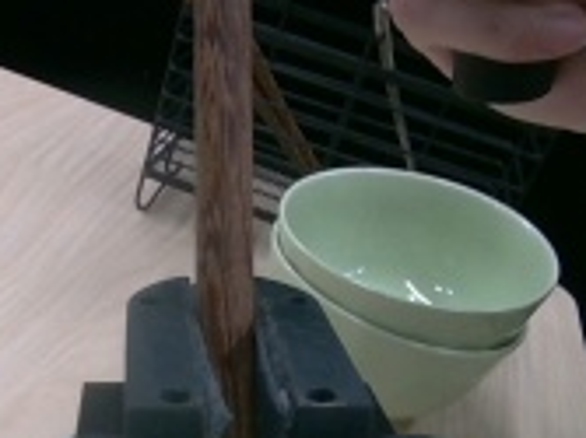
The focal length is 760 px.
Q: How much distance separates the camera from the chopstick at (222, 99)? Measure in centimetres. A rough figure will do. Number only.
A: 10
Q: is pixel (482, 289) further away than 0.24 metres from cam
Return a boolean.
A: true
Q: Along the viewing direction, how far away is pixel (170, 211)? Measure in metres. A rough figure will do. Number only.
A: 0.48
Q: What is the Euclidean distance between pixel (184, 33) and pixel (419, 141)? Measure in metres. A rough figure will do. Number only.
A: 0.15
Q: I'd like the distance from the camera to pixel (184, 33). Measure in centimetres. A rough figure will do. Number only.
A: 43
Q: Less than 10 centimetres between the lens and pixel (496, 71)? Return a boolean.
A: false
